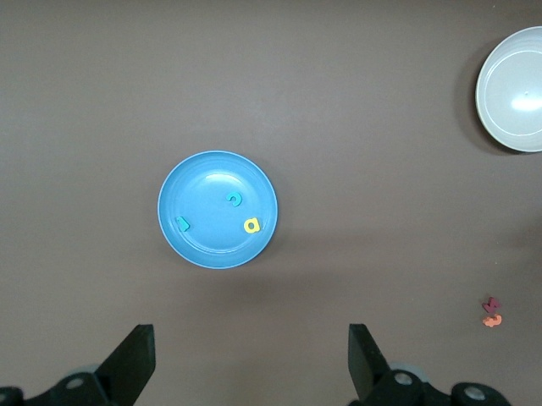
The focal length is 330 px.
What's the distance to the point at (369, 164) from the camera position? About 56.2 cm.
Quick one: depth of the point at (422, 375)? About 60.6 cm.
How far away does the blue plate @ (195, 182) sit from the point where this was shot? About 55.7 cm.
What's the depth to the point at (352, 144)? About 55.7 cm.
